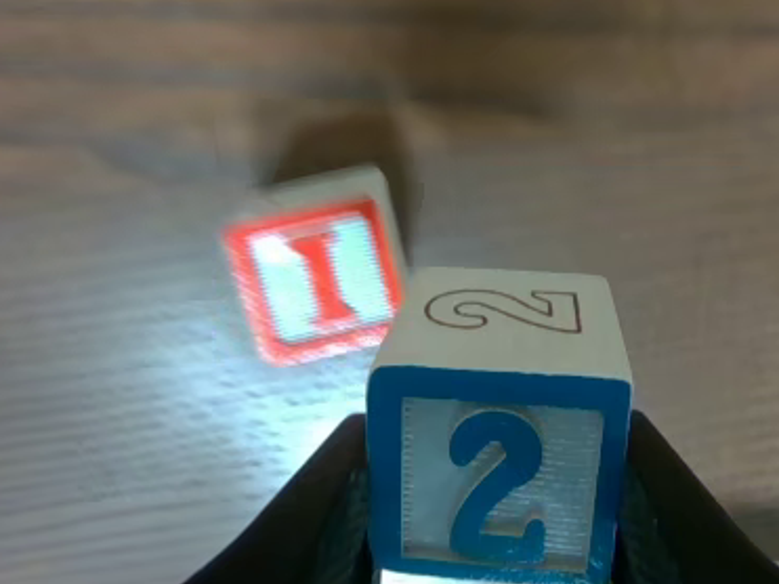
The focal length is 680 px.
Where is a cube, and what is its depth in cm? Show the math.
Location: (502, 366)
Opposite edges: (369, 419), (627, 431)
Size in pixels = √((627 − 369)² + (431 − 419)²) = 258 px
Actual size ≈ 2.9 cm
Distance from the camera = focal length × actual size ÷ size in pixels = 680 × 2.9 ÷ 258 = 7.6 cm
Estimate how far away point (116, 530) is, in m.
0.17
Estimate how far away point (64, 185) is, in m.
0.15
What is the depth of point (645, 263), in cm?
17.2
